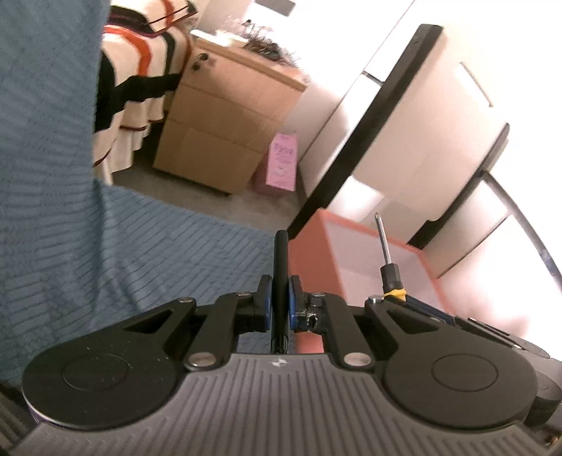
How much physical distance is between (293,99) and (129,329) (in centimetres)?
91.0

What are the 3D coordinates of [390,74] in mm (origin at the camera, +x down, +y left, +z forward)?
(-224, -169, 337)

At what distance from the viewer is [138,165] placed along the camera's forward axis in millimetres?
972

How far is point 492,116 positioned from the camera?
1.237 ft

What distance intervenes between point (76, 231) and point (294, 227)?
0.380 metres

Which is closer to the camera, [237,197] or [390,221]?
[390,221]

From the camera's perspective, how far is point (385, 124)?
1.200 feet

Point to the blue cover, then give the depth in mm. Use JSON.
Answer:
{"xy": [158, 246], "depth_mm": 358}

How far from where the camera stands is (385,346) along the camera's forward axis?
69mm

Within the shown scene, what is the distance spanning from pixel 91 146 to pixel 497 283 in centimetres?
78.0

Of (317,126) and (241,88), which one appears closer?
(241,88)

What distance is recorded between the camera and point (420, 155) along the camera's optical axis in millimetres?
417

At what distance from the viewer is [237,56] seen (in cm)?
72.0

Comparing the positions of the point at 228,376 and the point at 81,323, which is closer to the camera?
the point at 228,376

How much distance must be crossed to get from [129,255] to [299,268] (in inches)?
10.48

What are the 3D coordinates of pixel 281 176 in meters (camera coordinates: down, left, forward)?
(-0.201, 0.004, 1.254)

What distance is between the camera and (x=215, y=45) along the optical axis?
0.682 m

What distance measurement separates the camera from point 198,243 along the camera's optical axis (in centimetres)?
39.9
